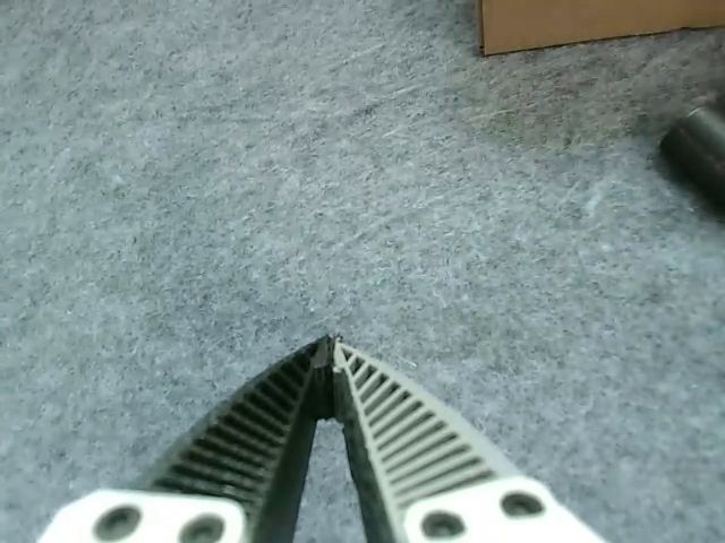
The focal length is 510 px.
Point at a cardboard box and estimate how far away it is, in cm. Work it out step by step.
Position in the image: (514, 25)
Edge pixels: (480, 27), (691, 27)
Size in pixels = 691 − 480 = 211 px
Physical size ≈ 6.8 cm
Depth = focal length × physical size ÷ size in pixels = 510 × 6.8 ÷ 211 = 16.4 cm
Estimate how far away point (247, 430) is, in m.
0.095
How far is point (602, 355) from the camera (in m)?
0.148
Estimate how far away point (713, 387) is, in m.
0.139
